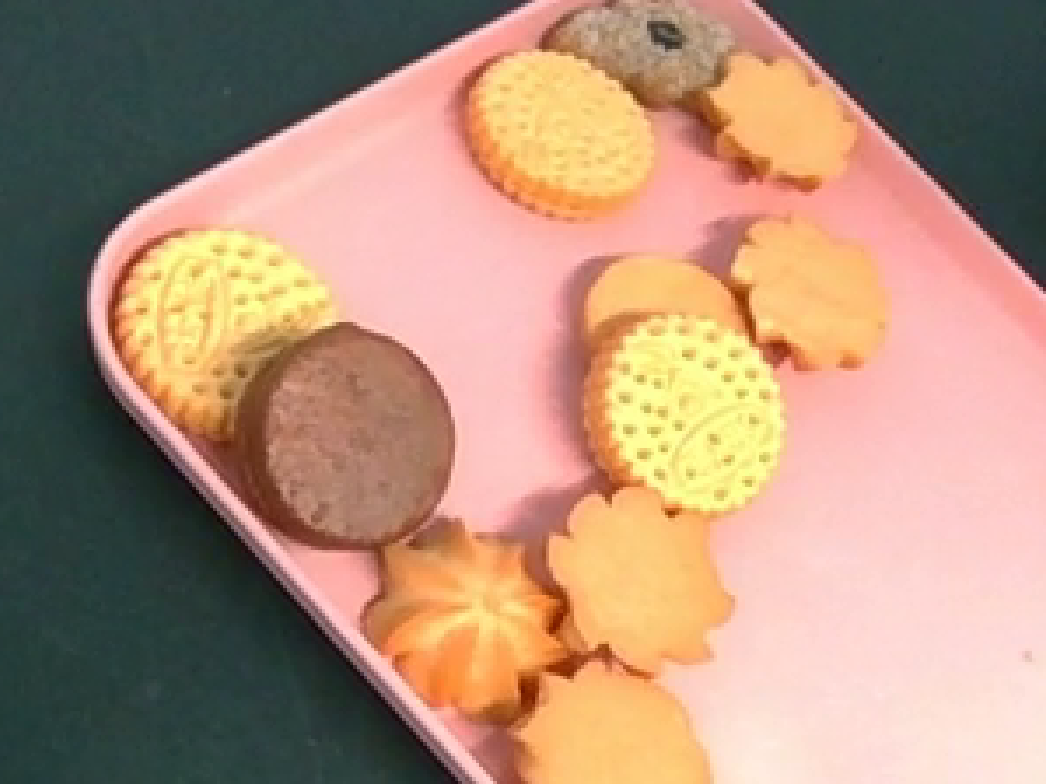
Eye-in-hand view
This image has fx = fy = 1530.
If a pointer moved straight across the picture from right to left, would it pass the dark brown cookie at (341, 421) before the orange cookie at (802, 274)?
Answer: No.
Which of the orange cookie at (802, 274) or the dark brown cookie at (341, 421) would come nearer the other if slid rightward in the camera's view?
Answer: The dark brown cookie.
